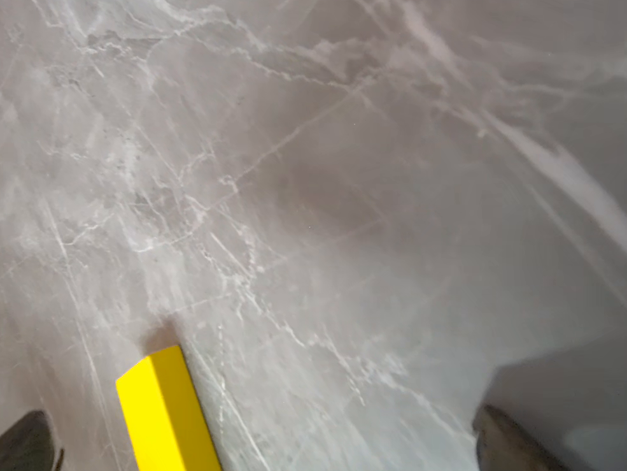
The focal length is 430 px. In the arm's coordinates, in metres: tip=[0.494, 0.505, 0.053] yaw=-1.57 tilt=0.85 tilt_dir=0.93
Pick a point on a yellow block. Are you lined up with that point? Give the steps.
Yellow block: at (170, 434)
Going straight down, the gripper lands at: (354, 382)
Gap right in the picture ≈ -0.065 m
Gap up in the picture ≈ -0.031 m
Picture right, in the arm's axes = (cos(yaw), sin(yaw)) = (cos(-1.57), sin(-1.57)) = (0.001, -1.000)
Picture up, in the arm's axes = (-sin(yaw), cos(yaw)) = (1.000, 0.001)
Move = gap right × picture right + gap up × picture up = -0.065 × (0.001, -1.000) + (-0.031) × (1.000, 0.001) = (-0.031, 0.065) m
New position = tip + move = (0.494, 0.505) + (-0.031, 0.065) = (0.463, 0.570) m
Length of the move = √((-0.031)² + 0.065²) = 0.072 m
Lined up (within 0.02 m)? 0.072 ≥ 0.02, so no
